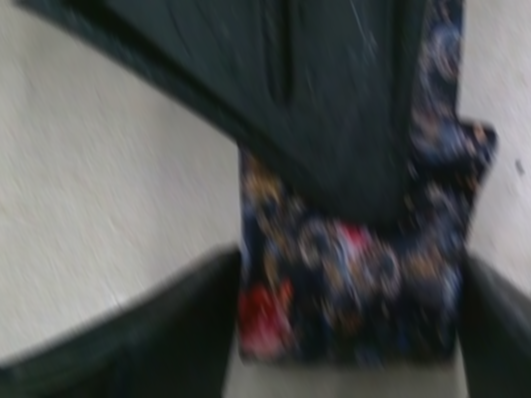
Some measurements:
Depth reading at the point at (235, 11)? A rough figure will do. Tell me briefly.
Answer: Approximately 9 centimeters.
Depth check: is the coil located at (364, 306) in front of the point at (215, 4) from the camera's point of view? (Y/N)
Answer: N
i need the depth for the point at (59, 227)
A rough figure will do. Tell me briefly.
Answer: Estimated at 17 centimeters.
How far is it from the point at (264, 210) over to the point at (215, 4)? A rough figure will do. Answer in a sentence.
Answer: My estimate is 5 centimeters.
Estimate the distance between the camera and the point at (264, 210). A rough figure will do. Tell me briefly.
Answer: Around 13 centimeters.
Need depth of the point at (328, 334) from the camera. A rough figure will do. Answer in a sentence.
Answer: The depth is 12 centimeters.
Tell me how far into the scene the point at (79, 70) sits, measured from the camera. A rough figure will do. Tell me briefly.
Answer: About 17 centimeters from the camera.
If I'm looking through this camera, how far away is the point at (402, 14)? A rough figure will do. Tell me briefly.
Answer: About 9 centimeters.
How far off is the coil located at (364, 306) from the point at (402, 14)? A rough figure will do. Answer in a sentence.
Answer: The distance is about 6 centimeters.
